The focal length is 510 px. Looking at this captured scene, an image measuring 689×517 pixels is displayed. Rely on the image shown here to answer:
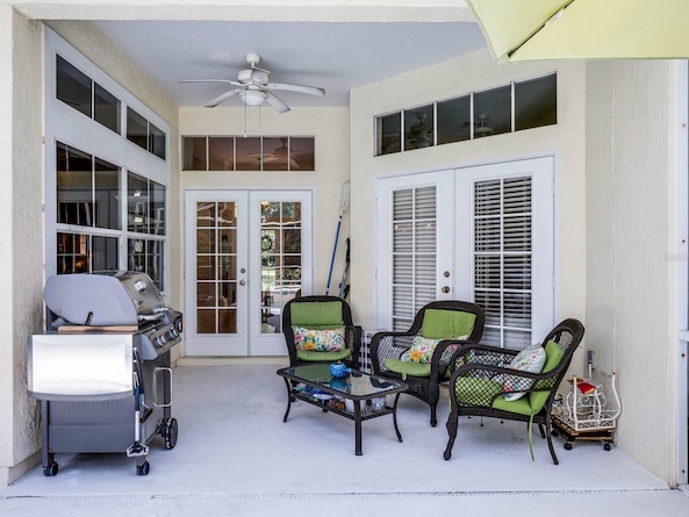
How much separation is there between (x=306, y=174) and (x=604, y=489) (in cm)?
466

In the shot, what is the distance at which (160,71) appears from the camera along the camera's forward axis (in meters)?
5.10

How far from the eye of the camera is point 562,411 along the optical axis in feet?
12.0

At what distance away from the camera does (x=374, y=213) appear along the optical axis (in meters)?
5.54

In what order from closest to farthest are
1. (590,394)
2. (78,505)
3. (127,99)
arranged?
(78,505)
(590,394)
(127,99)

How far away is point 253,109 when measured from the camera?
6.30 m

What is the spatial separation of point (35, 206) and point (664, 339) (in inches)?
154

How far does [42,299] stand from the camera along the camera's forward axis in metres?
3.25

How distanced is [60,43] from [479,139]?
3.48 metres

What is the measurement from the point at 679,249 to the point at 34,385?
3.77m

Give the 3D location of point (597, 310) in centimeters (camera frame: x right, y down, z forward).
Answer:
(191, 39, 384)

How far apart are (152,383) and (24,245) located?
1156 mm

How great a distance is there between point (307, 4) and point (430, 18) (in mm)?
772

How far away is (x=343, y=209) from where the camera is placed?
625 cm

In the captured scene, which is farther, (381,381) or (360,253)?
(360,253)

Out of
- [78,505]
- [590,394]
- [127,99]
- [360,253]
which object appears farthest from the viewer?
[360,253]

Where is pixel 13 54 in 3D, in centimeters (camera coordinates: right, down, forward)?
(-193, -119, 292)

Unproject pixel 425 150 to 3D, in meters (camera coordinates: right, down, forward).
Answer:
(0.82, -1.09, 5.10)

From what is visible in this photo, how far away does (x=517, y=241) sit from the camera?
450 cm

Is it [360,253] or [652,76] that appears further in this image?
[360,253]

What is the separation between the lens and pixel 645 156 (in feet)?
10.4

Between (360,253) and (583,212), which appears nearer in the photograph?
(583,212)

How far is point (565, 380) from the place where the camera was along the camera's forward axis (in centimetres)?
409
